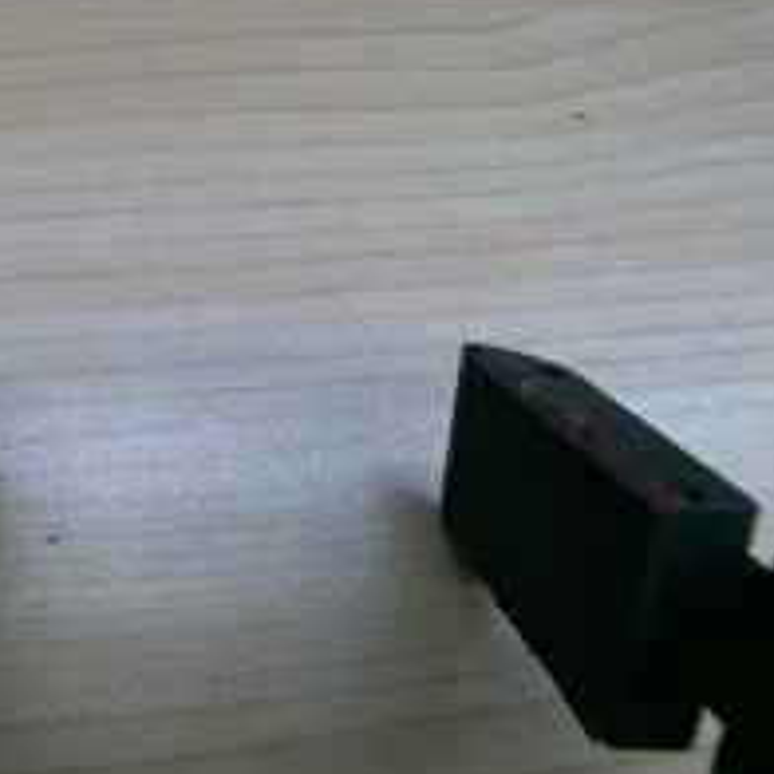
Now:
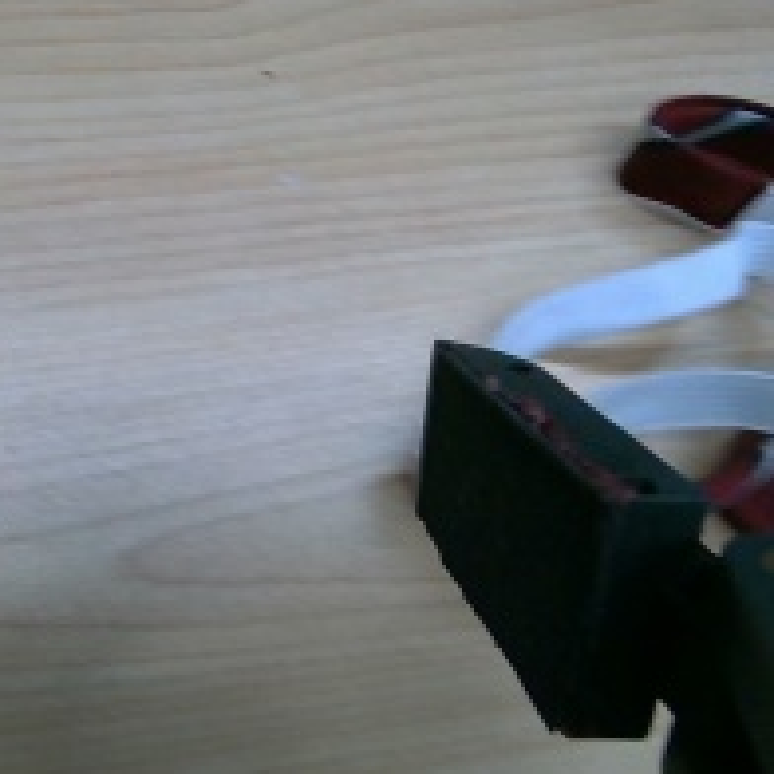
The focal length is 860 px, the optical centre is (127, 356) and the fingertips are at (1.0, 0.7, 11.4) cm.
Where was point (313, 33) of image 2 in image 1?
[635, 61]
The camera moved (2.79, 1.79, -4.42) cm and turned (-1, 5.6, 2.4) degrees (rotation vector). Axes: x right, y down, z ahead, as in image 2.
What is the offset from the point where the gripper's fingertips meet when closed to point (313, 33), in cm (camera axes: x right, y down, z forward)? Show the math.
Match in image 1: (635, 61)
Lens distortion: small
Corrected for the turn = (635, 61) rotated by (1, -5.6, -2.4) degrees = (518, 41)
Shift in x = 518 - 313 = 205 px
Pixels from centre = 518 - 127 = 391 px
Depth = (focal length · move right - pixels from centre · move ahead) / shift = (860 · 2.79 - 391 · (-4.42)) / 205 = (2399.4 - (-1728.22)) / 205 = 4127.62 / 205 = 20.1 cm
Right of the camera = (x - centre x) · depth / focal length = (313 - 127) · 20.1 / 860 = 4.3 cm
Down from the camera = (y - centre y) · depth / focal length = (33 - 356) · 20.1 / 860 = -7.5 cm
From the fingertips = (right, down, depth) - fingertips = (4.3, -7.5, 20.1) - (1.0, 0.7, 11.4) = (3.3, -8.2, 8.7) cm
Is that point where the fingertips would close? no
